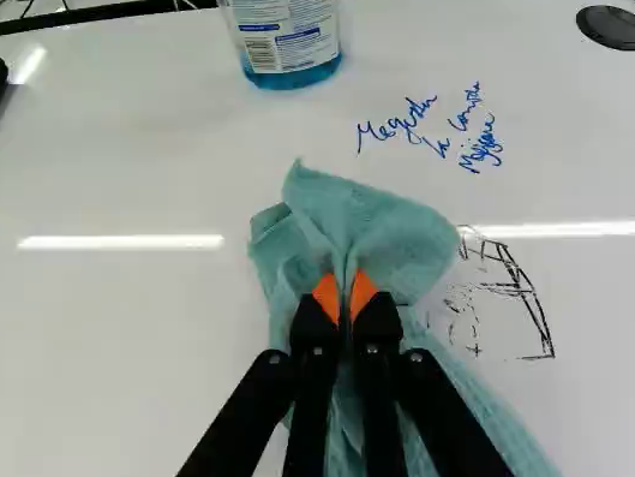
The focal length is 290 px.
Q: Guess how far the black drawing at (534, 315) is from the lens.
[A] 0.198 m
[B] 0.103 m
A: [A] 0.198 m
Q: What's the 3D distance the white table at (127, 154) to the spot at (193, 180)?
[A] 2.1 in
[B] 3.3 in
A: [B] 3.3 in
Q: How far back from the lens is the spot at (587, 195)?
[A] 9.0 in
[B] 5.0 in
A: [A] 9.0 in
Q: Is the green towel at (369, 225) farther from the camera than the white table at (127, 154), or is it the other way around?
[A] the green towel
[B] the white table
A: [B] the white table
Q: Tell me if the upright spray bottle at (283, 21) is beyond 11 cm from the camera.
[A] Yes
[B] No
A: [A] Yes
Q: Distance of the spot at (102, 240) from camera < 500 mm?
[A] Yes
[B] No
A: [A] Yes
